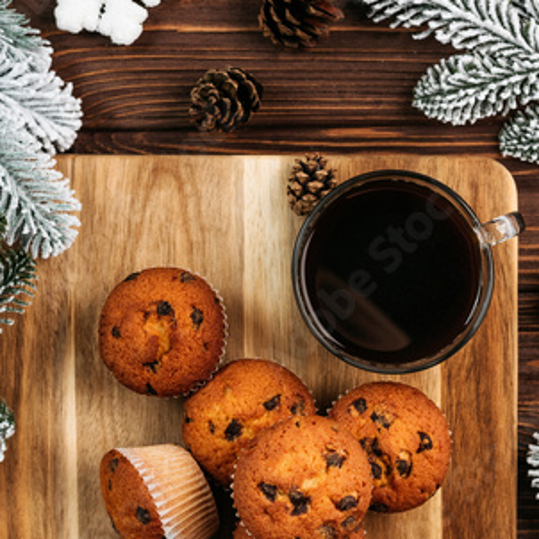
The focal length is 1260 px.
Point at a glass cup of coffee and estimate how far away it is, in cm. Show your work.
Pixel: (395, 270)
Opposite edges: (300, 307), (522, 220)
Size in the image = √((522 - 300)² + (307 - 220)²) = 238 px
True size ≈ 11.5 cm
Distance = focal length × true size / size in the image = 1260 × 11.5 / 238 = 60.9 cm
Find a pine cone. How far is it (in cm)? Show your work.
Pixel: (223, 99)
Opposite edges: (191, 116), (257, 82)
Size in the image = √((257 - 191)² + (116 - 82)²) = 74 px
True size ≈ 3.7 cm
Distance = focal length × true size / size in the image = 1260 × 3.7 / 74 = 63.0 cm
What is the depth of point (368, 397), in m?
0.613
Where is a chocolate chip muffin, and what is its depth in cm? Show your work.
Pixel: (302, 484)
Opposite edges: (245, 525), (357, 443)
Size in the image = √((357 - 245)² + (525 - 443)²) = 139 px
True size ≈ 6.3 cm
Distance = focal length × true size / size in the image = 1260 × 6.3 / 139 = 57.1 cm
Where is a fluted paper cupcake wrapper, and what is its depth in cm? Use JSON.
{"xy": [177, 497], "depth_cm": 60.7}
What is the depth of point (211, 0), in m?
0.645
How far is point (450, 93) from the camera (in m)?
0.637
